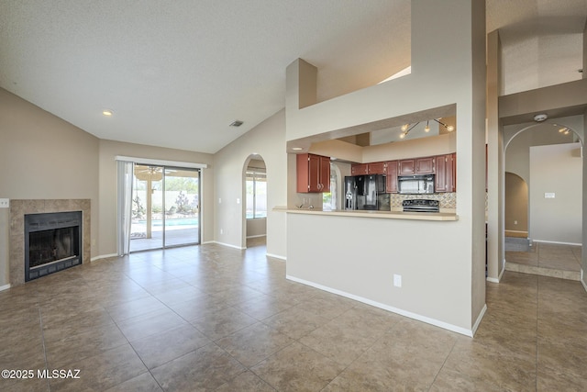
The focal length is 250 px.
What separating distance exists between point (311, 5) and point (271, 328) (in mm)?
3492

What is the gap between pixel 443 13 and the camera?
2.51m

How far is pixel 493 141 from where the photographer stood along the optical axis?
381 cm

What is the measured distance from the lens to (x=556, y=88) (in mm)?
3461

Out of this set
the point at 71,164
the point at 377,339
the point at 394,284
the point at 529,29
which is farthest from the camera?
the point at 71,164

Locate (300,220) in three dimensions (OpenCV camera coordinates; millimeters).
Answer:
(106, 383, 3912)

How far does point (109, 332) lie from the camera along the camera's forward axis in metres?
2.45

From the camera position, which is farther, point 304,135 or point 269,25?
point 304,135

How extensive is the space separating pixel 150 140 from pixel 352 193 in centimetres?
493

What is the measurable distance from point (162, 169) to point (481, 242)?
21.3ft

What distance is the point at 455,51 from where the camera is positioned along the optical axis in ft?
7.96

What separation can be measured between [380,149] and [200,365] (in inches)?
215

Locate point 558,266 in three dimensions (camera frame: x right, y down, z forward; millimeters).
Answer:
(4326, 1155, 4137)

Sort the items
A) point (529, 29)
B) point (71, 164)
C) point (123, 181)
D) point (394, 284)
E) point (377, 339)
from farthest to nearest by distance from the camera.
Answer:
point (123, 181), point (71, 164), point (529, 29), point (394, 284), point (377, 339)

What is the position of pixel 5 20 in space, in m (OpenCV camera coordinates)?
(-2.80, -1.70, 2.45)

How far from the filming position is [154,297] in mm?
3307

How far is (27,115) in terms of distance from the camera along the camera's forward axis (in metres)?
3.90

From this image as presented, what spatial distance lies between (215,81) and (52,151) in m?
3.11

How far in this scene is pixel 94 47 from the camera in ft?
9.57

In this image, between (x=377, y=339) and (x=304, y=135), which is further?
(x=304, y=135)

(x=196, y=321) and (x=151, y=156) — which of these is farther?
(x=151, y=156)

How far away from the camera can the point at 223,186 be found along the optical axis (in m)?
6.91

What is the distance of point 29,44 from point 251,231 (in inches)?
248
